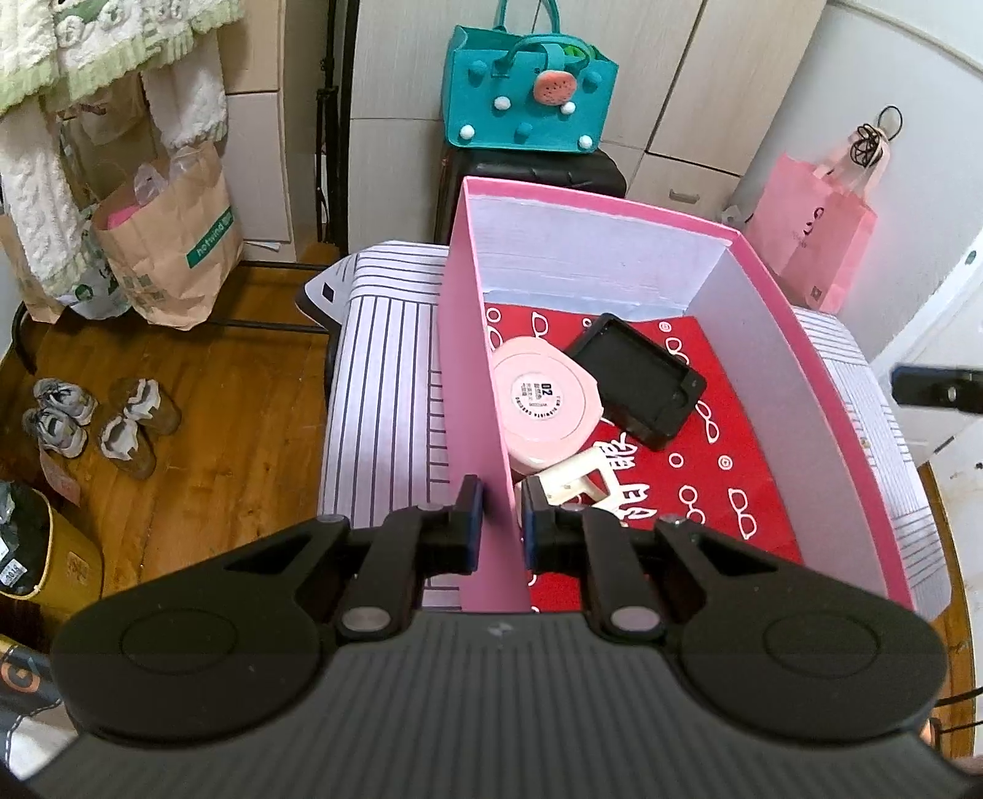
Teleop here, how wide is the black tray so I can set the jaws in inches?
3.5 inches
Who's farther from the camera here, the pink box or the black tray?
The black tray
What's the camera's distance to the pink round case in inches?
9.9 inches
